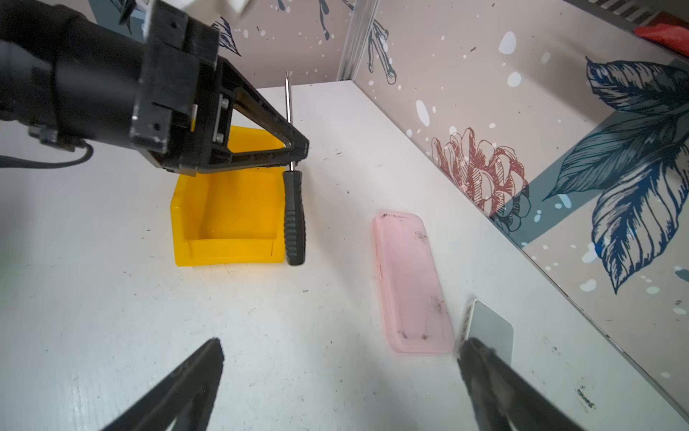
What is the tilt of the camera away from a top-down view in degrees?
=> 40
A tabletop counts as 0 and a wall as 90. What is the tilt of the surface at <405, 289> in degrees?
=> 2
